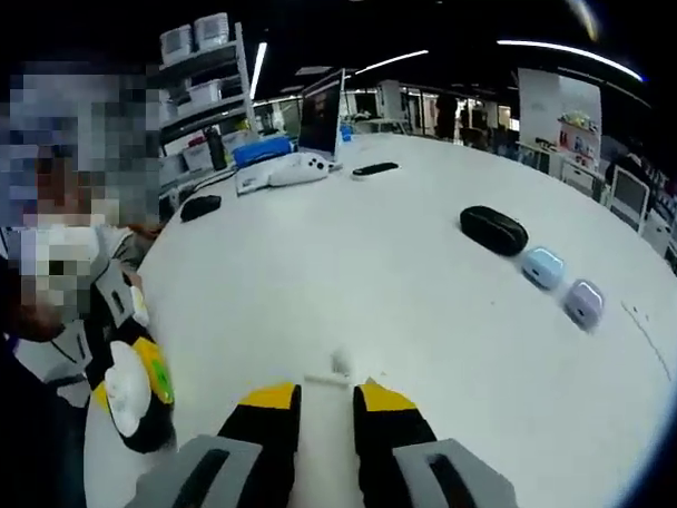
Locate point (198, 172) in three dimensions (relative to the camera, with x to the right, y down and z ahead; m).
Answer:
(-1.147, -0.707, 1.627)

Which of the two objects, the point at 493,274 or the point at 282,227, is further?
the point at 282,227

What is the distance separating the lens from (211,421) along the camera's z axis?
104mm

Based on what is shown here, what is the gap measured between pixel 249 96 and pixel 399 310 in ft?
6.76

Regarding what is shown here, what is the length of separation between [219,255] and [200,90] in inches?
81.30

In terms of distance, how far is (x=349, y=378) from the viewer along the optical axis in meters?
0.13

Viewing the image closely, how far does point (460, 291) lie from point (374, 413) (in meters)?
0.14

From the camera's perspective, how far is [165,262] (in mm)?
286

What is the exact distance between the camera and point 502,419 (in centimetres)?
8.5

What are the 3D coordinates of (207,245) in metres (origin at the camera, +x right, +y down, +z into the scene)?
(-0.190, -0.015, 0.306)

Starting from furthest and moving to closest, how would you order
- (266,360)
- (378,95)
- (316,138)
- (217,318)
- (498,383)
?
(378,95), (316,138), (217,318), (266,360), (498,383)

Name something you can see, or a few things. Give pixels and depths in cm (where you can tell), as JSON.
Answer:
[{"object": "blue case", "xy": [545, 267]}, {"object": "black oval case", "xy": [493, 230], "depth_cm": 21.7}, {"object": "white table", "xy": [373, 282], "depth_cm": 20.2}, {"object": "purple case", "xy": [585, 302]}, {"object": "small white earbud", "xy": [340, 364], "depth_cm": 13.8}, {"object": "controller", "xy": [288, 171], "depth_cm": 47.9}]

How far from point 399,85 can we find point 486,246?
630.6 centimetres

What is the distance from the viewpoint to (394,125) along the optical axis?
510.0 centimetres

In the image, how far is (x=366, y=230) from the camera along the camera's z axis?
0.28 metres

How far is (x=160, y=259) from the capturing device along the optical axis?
11.82 inches

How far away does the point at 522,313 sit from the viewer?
0.478ft

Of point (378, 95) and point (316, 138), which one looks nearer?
point (316, 138)
